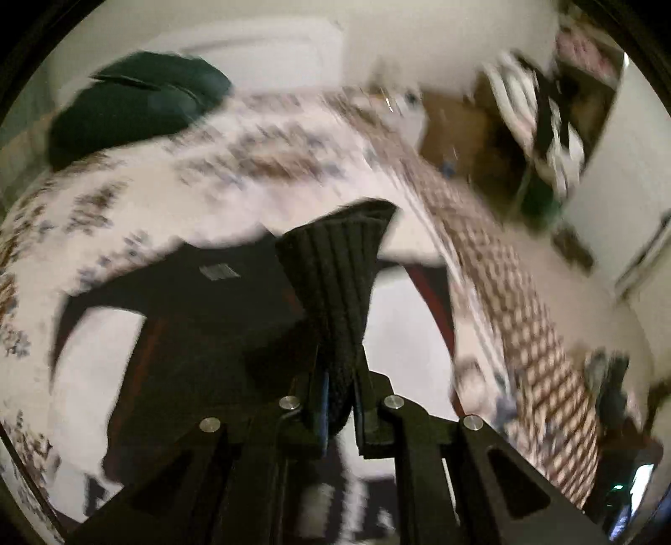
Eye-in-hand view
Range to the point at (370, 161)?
Maybe 50.1 cm.
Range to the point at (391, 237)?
Maybe 33.8 cm.
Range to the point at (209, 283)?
Maybe 25.9 cm.
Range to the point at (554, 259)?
Maybe 124.1 cm.
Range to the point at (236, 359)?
Maybe 21.1 cm.
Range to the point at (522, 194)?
Maybe 109.7 cm.
